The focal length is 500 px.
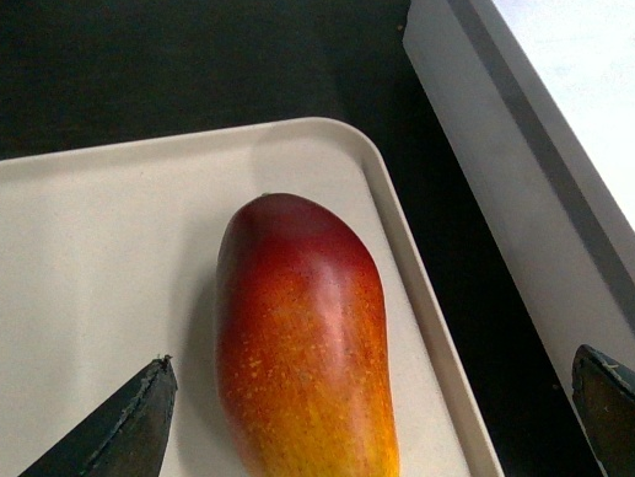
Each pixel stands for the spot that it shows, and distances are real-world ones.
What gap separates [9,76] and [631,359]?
322 millimetres

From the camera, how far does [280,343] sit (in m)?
0.149

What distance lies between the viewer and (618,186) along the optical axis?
15.1 cm

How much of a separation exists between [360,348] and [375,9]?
0.840ft

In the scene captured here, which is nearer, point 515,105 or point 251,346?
point 251,346

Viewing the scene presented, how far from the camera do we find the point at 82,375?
0.648 feet

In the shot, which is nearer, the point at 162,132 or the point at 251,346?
the point at 251,346

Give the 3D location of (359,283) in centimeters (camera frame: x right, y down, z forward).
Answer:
(1.4, 1.5, 16.5)

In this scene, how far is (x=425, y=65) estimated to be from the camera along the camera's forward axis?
0.249 m

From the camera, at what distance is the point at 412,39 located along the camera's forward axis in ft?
0.852

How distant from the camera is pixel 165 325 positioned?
20.9cm

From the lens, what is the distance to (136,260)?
0.223 metres

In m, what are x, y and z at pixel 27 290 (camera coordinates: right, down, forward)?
(-0.125, 0.023, 0.214)

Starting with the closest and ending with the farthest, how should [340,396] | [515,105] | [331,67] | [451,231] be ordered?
[340,396]
[515,105]
[451,231]
[331,67]

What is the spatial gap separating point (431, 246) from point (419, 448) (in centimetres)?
9.2

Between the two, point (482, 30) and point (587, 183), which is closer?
point (587, 183)

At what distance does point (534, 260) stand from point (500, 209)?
28 millimetres

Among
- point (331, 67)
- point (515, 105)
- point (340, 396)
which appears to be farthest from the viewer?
point (331, 67)

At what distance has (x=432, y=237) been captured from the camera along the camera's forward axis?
0.237 meters

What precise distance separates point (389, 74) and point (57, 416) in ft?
0.797

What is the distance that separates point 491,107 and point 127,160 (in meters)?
0.172

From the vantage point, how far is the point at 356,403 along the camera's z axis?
0.474 ft

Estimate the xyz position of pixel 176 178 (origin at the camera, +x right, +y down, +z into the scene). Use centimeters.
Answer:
(-7.0, -3.0, 24.7)
